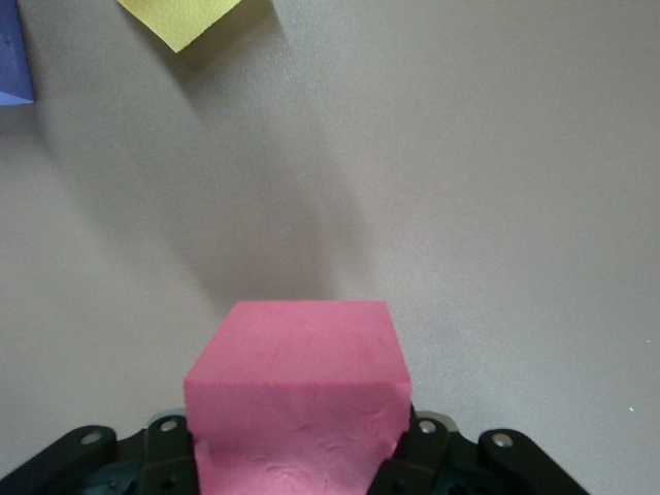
Q: What is the depth value of point (551, 418), in mm?
A: 239 mm
Q: How far away does point (276, 250) sit from the point where this was shot, in mm?
A: 224 mm
Q: Can you estimate how far point (618, 192) is from point (59, 194), in mm?
A: 310 mm
Q: How far off is point (276, 250) from point (97, 295), in mm?
A: 107 mm
Q: Depth of point (119, 172) from the viewer, in mm?
A: 217 mm
Q: Estimate the distance from the camera to point (618, 192). Answer in mm.
A: 220 mm
Q: How far away does point (492, 292) sit from the point where this was shot, in mm?
A: 228 mm
Q: Could you tell me how far apart point (492, 292) and point (119, 172) really are, in mm?
A: 219 mm
